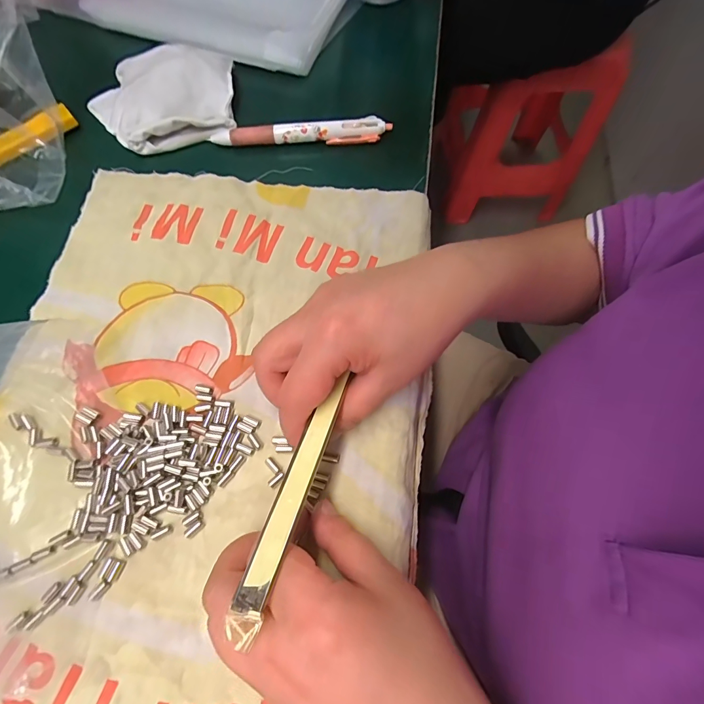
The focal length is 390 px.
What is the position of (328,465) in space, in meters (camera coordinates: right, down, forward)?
(-0.014, 0.067, 0.226)

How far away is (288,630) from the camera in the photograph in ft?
0.48

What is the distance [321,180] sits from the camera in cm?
30.9

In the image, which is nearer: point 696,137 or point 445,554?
point 445,554

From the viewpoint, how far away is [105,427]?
0.23 metres

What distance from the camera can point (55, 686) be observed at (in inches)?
7.51

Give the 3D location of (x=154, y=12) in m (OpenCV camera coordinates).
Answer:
(-0.177, -0.303, 0.356)

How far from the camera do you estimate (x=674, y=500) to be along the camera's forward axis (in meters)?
0.17

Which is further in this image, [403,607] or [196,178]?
[196,178]

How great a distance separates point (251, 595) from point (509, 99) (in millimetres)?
1079

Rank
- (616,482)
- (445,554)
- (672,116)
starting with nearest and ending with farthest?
(616,482), (445,554), (672,116)

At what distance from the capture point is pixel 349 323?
188mm

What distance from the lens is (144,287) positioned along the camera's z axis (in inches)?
10.74

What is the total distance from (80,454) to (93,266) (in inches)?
5.26

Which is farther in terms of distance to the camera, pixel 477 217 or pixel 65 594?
pixel 477 217

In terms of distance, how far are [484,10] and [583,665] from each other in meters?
1.09

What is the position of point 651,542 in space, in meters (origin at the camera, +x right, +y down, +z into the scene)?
(0.136, 0.087, 0.172)

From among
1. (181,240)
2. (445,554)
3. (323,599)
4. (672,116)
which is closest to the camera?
(323,599)

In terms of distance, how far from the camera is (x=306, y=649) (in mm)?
143

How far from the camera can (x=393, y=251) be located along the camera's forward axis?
11.04 inches

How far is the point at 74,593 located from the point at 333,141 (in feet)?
1.12

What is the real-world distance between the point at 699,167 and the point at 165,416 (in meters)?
1.79

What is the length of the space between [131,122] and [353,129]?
0.18 meters
